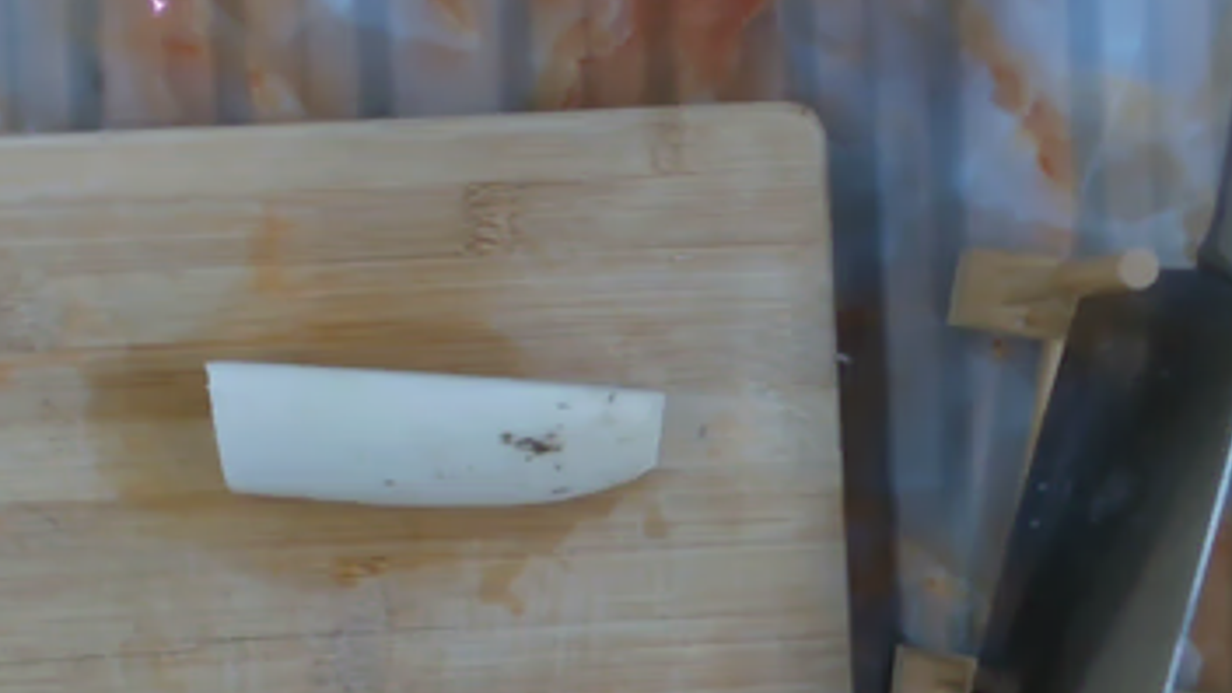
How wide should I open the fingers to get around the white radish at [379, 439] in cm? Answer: roughly 3.4 cm
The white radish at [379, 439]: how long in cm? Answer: I make the white radish at [379, 439] about 11.3 cm.
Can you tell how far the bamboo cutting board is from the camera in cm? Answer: Somewhere near 42.6 cm.
